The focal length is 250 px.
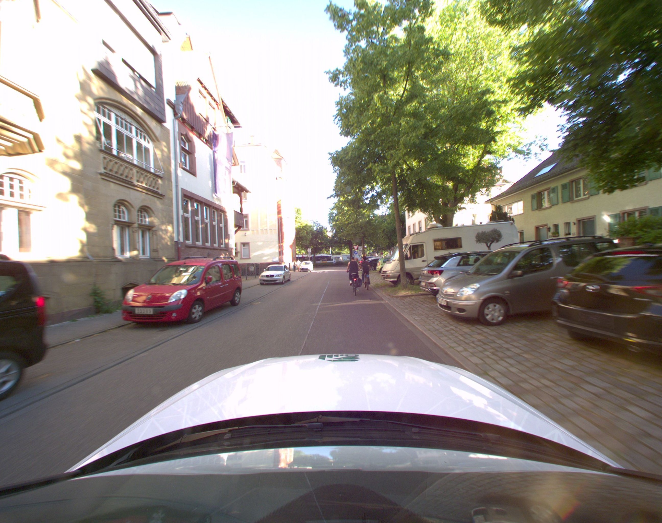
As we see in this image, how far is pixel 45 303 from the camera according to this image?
3590 mm

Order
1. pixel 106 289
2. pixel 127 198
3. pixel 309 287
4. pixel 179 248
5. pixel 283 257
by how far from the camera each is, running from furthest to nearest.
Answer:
pixel 283 257 > pixel 309 287 > pixel 179 248 > pixel 127 198 > pixel 106 289

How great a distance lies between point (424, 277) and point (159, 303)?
766 centimetres

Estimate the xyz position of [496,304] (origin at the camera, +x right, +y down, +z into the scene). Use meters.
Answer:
(3.35, 0.92, 5.17)

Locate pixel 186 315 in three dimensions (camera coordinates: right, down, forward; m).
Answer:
(-3.94, 1.43, 6.55)

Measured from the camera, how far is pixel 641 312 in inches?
111

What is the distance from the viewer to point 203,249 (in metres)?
14.3

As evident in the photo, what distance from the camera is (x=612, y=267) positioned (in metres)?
3.38

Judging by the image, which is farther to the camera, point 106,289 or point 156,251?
point 156,251

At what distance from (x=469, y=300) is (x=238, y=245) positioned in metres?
34.1

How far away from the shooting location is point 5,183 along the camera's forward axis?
5898mm

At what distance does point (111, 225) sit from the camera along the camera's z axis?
8545 mm

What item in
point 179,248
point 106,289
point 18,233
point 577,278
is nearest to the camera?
point 577,278

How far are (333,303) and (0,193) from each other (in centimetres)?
900

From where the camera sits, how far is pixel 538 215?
2008cm

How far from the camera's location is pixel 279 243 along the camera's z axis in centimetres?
3485

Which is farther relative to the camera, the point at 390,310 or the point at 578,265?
the point at 390,310

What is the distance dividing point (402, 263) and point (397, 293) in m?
1.36

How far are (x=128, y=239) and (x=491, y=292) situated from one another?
12144mm

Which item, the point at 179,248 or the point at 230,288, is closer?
the point at 230,288

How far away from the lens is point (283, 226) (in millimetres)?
35430

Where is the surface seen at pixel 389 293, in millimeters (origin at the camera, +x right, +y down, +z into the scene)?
(2301, 1396, 10509)

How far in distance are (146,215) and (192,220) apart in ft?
10.1
